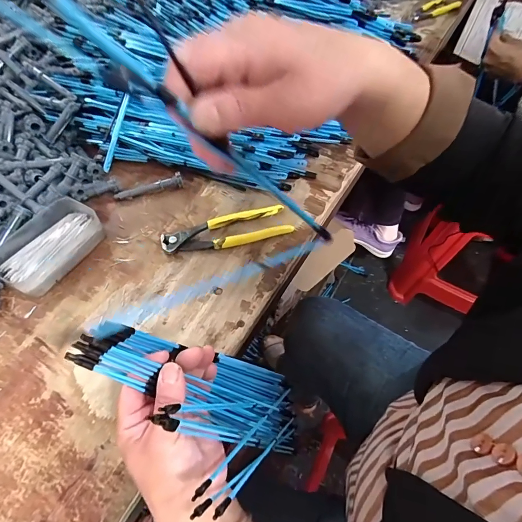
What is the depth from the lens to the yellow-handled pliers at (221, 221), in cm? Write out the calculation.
Edge pixels: (160, 246), (283, 206)
Real span across the line of sight ≈ 16.5 cm
Apparent span = sqrt((283 - 160)^2 + (246 - 206)^2) = 129 px
Focal length ≈ 340 px
Depth = focal length * real span / apparent span = 340 * 16.5 / 129 = 43.5 cm
